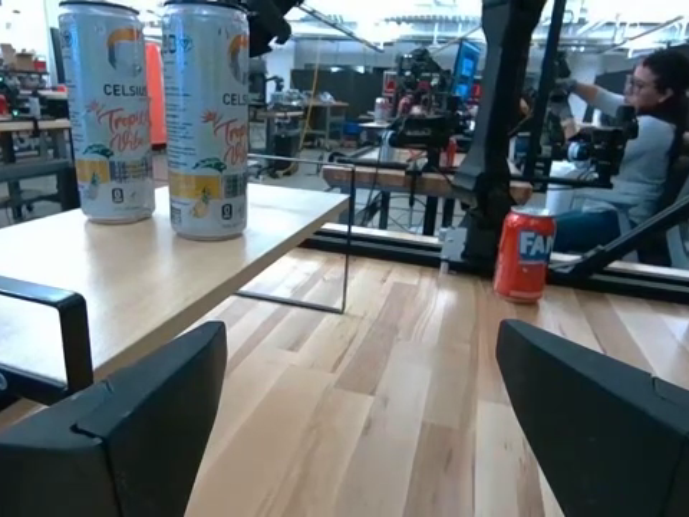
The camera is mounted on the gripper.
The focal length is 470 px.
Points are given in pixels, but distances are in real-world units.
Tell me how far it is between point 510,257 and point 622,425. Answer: They're about 60.1cm apart.
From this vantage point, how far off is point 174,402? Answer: The depth is 7.6cm.
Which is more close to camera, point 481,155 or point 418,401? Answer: The nearer one is point 418,401.
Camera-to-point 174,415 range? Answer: Maybe 7.6cm.
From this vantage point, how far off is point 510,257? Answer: Estimated at 64.1cm.
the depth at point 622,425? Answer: 7.0cm, roughly.
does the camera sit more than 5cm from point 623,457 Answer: yes
